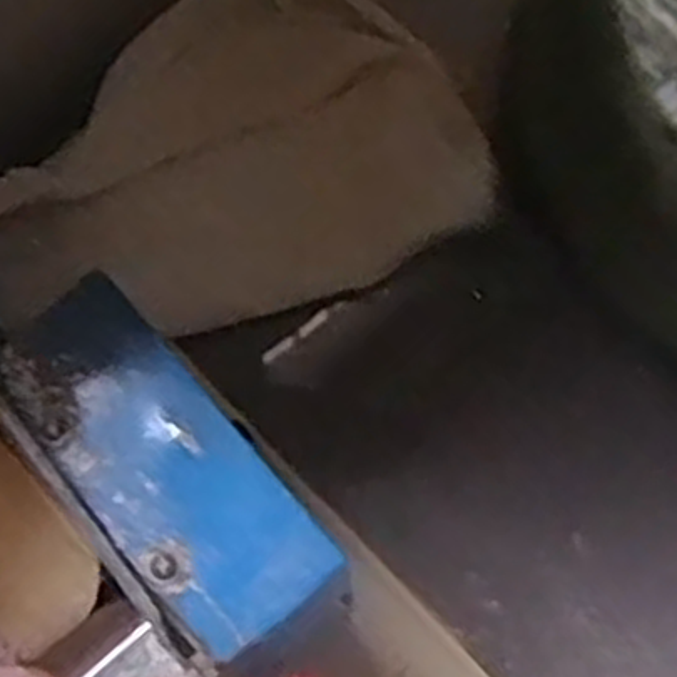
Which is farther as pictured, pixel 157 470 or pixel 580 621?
pixel 580 621

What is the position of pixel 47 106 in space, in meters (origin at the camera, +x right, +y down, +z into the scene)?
(-0.193, -0.154, 0.783)

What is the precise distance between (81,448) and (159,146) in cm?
34.9

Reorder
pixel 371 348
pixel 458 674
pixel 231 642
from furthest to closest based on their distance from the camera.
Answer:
pixel 371 348 > pixel 458 674 > pixel 231 642

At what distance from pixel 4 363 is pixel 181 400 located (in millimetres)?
78

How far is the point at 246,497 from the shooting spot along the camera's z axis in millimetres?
499

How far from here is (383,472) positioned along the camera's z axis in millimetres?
777

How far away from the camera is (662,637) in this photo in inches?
28.59

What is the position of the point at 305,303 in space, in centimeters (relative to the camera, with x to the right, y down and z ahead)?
(-2.3, -2.4, 80.4)

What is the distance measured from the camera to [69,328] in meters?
0.522

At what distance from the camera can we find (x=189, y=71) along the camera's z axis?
2.628ft

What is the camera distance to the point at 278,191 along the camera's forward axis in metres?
0.811

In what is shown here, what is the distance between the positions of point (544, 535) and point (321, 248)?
246mm

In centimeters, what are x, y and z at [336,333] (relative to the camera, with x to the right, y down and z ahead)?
(-0.1, -0.3, 79.6)

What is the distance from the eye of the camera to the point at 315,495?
768 mm

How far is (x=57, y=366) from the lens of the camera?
1.678ft

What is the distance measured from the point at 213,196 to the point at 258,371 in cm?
12.5

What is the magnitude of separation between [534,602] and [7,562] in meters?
0.364

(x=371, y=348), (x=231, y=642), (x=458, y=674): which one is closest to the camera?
(x=231, y=642)

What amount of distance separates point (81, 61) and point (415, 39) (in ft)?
0.747

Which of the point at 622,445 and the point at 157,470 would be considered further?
the point at 622,445

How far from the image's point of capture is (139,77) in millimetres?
794

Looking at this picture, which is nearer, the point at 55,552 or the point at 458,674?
the point at 55,552
